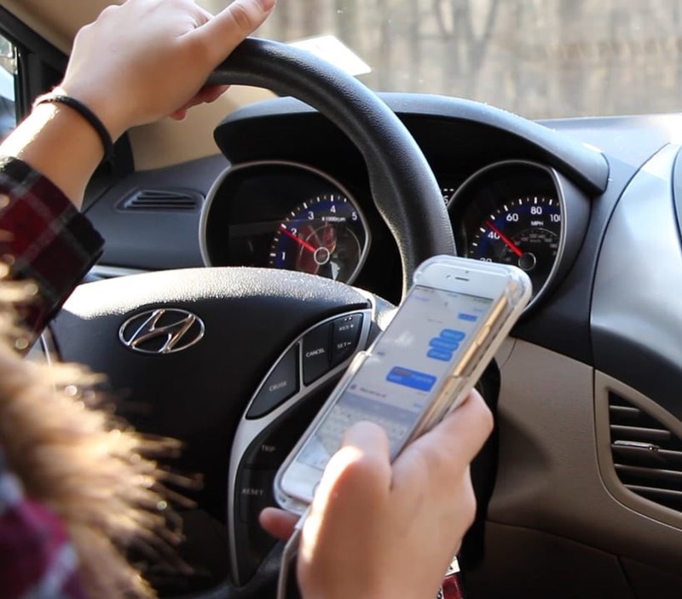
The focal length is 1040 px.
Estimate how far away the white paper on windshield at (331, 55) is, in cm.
159.1
